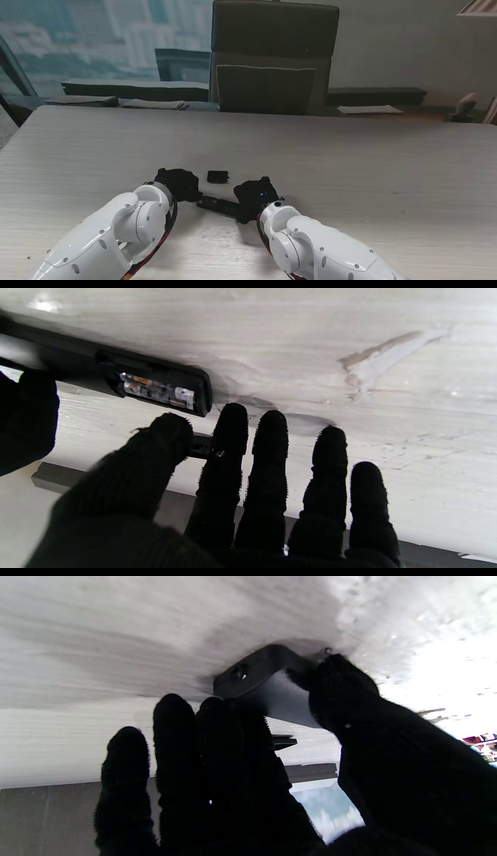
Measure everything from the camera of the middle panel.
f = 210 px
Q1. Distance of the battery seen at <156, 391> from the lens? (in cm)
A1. The range from the camera to the battery seen at <156, 391> is 11.7 cm.

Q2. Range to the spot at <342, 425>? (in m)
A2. The estimated depth of the spot at <342, 425> from the camera is 0.124 m.

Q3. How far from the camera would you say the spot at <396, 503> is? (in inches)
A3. Measured from the camera, the spot at <396, 503> is 8.4 in away.

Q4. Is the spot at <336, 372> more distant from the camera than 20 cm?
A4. Nope

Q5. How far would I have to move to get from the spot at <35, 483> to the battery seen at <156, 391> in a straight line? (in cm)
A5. The 3D distance between the spot at <35, 483> and the battery seen at <156, 391> comes to 74.9 cm.

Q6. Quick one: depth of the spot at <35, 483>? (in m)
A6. In camera coordinates, the spot at <35, 483> has a depth of 0.592 m.

